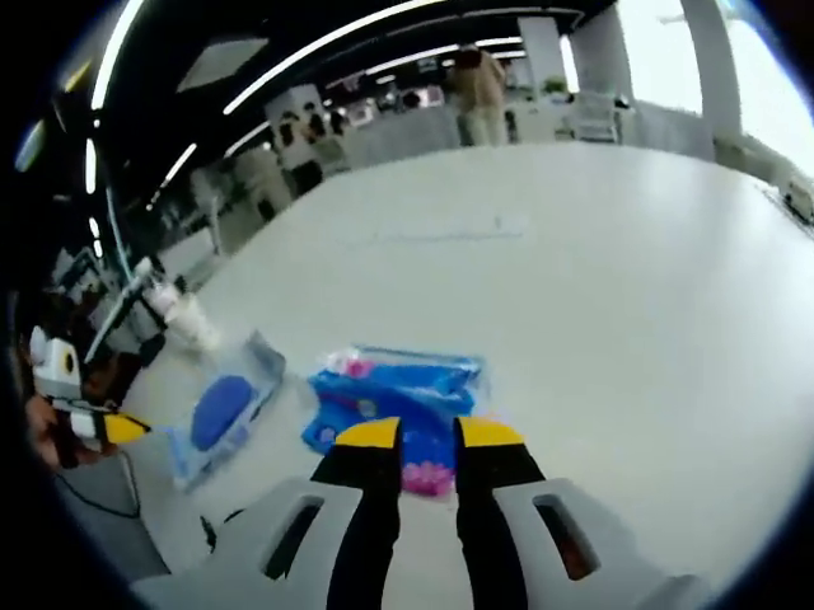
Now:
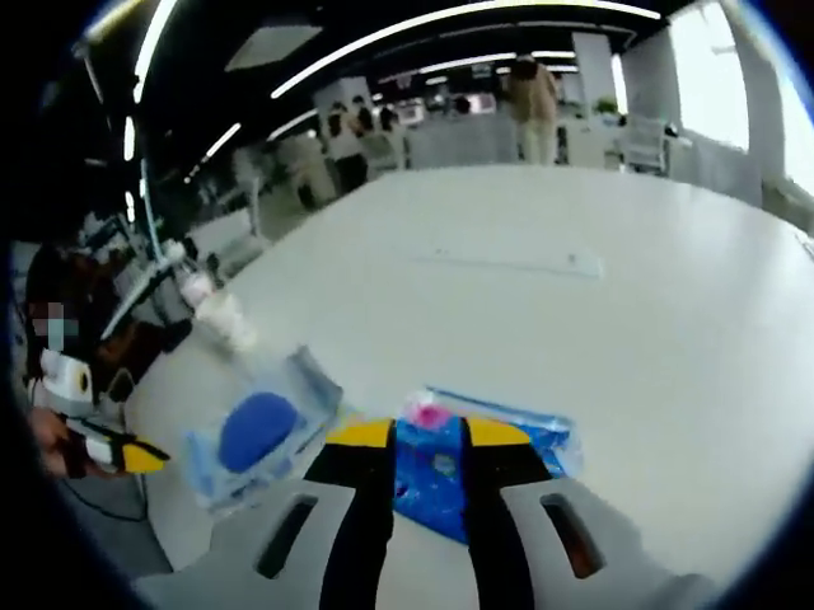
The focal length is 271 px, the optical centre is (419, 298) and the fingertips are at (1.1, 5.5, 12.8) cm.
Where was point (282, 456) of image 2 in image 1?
[239, 425]
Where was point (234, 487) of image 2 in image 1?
[203, 463]
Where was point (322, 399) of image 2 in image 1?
[269, 369]
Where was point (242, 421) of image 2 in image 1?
[208, 405]
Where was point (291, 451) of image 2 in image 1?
[246, 419]
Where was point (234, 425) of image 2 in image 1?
[202, 410]
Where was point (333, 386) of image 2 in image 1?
[277, 356]
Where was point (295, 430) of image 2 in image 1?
[250, 401]
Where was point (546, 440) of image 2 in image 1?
[459, 380]
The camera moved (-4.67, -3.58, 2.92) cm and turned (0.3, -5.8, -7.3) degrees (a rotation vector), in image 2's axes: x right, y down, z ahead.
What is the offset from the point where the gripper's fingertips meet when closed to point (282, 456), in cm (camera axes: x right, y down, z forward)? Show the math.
Match in image 1: (239, 425)
Lens distortion: too large to triangulate
Depth: about 18.5 cm
Right of the camera: about -12.0 cm
Down from the camera: about 14.0 cm
From the fingertips = (right, down, depth) - fingertips = (-12.0, 14.0, 18.5) - (1.1, 5.5, 12.8) = (-13.1, 8.5, 5.7) cm
Between the fingers? no
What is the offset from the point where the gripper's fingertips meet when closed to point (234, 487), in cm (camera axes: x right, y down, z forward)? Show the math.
Match in image 1: (203, 463)
Lens distortion: too large to triangulate
Depth: about 15.8 cm
Right of the camera: about -17.1 cm
Down from the camera: about 17.6 cm
From the fingertips = (right, down, depth) - fingertips = (-17.1, 17.6, 15.8) - (1.1, 5.5, 12.8) = (-18.2, 12.1, 3.0) cm
Between the fingers? no
